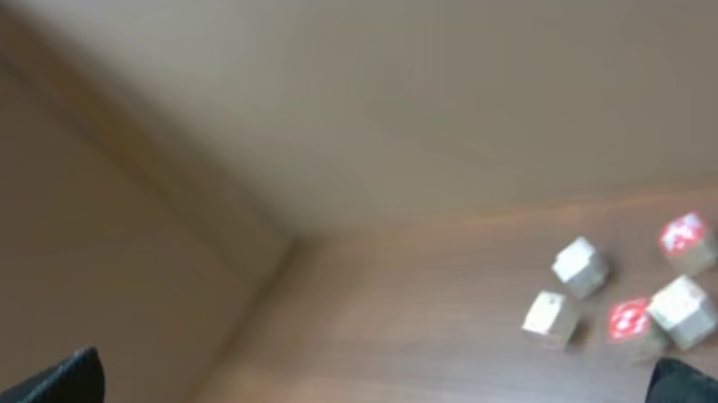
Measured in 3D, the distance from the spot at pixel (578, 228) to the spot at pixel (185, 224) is 697 millimetres.
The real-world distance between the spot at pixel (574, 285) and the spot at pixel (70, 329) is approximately 768 millimetres.
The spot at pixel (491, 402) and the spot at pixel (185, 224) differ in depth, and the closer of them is the spot at pixel (491, 402).
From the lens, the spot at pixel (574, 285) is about 519 millimetres away.
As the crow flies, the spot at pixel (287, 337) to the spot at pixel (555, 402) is 493 millimetres.
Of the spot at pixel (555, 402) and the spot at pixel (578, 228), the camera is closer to the spot at pixel (555, 402).
